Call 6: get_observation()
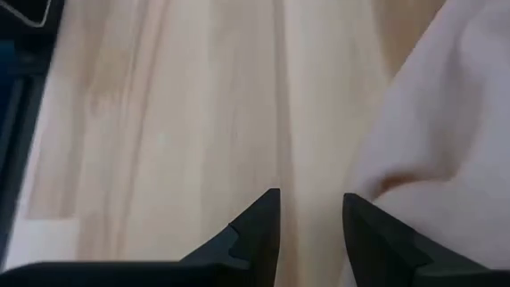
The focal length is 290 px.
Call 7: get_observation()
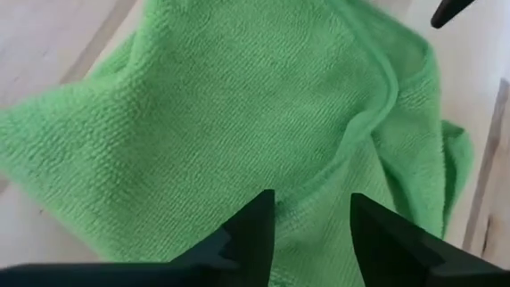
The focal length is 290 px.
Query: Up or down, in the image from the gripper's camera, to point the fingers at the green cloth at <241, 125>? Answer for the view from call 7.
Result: Up.
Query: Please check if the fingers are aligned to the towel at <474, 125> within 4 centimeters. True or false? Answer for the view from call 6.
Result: False.
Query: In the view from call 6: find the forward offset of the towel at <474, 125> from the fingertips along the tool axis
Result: About 1.8 centimeters.
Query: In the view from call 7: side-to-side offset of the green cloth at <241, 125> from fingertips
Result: 3.0 centimeters to the left.
